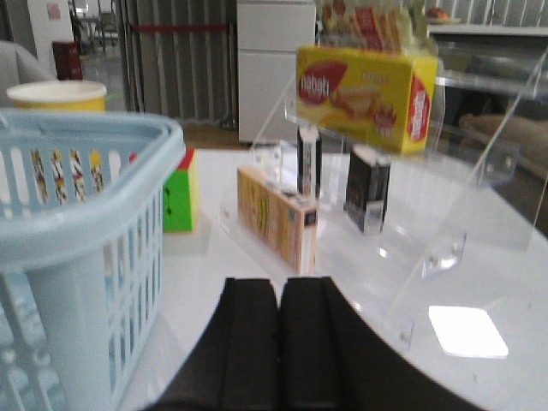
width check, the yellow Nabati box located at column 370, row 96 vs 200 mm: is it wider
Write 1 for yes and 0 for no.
0

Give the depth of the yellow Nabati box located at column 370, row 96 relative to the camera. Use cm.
46.1

